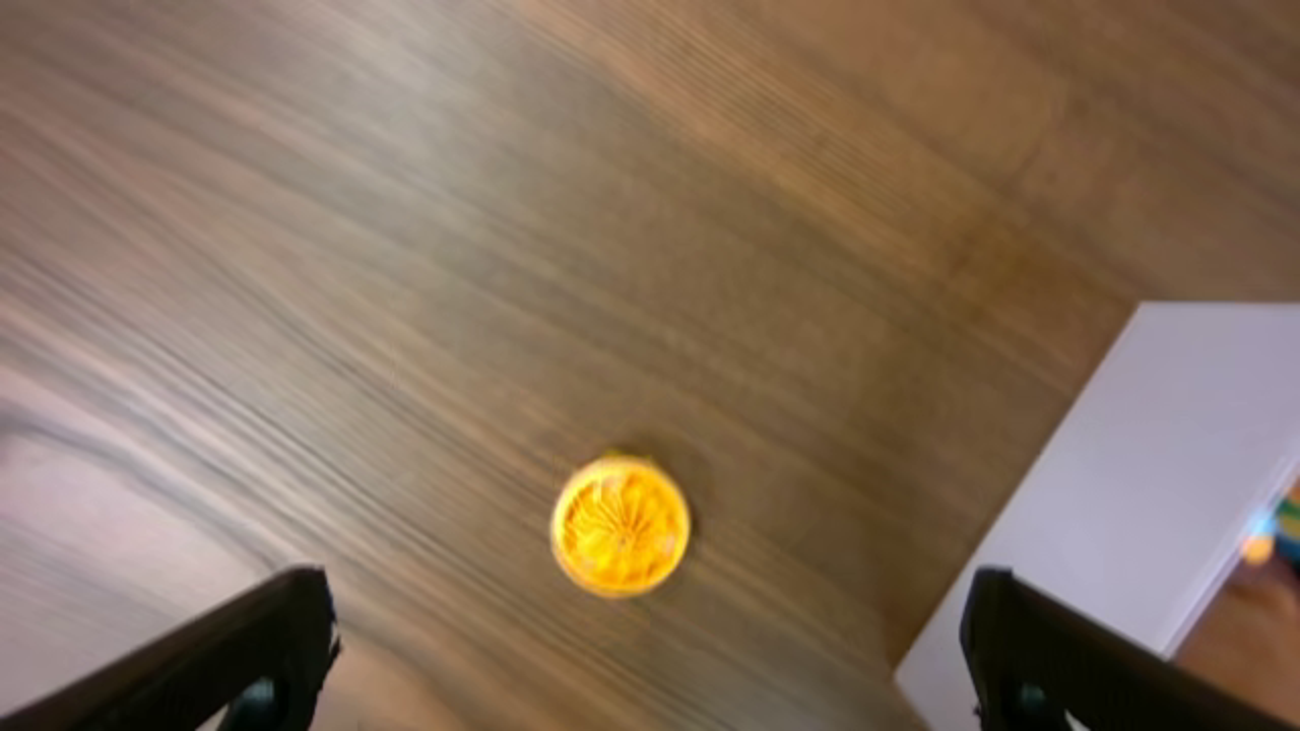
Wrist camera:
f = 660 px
Measured across, the yellow disc @ (620,520) comes to 5.2 centimetres.
